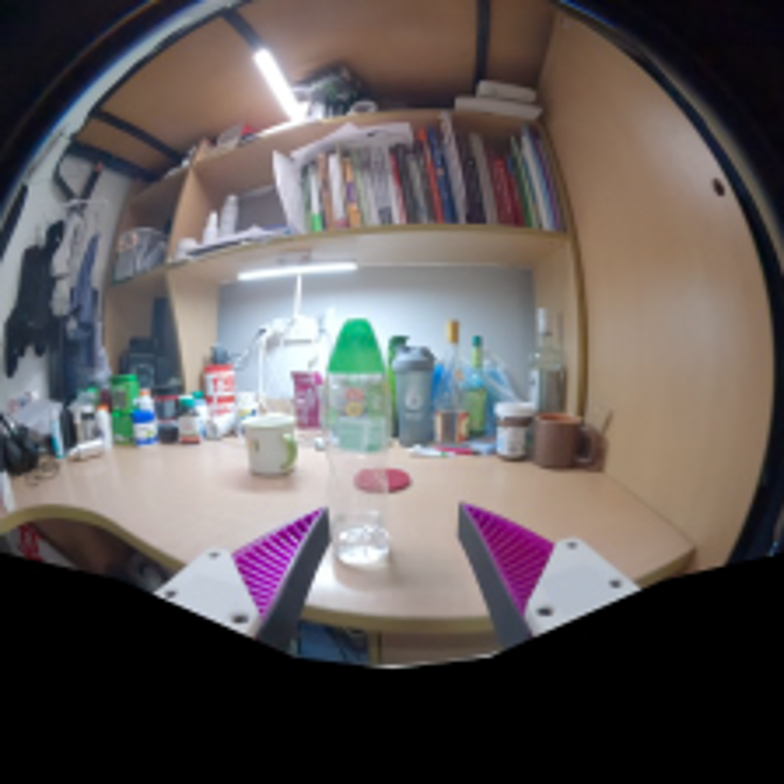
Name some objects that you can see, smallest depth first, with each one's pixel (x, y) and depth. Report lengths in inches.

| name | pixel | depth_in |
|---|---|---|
| clear bottle | [355, 376] | 9.6 |
| white mug | [271, 439] | 18.4 |
| red coaster | [393, 477] | 18.7 |
| brown mug | [561, 439] | 18.9 |
| book | [456, 173] | 20.1 |
| book | [446, 197] | 21.0 |
| book | [474, 201] | 21.1 |
| book | [355, 218] | 22.8 |
| clear bottle | [547, 369] | 23.4 |
| clear bottle | [449, 407] | 25.0 |
| gray shaker bottle | [411, 365] | 25.1 |
| clear bottle | [474, 386] | 26.7 |

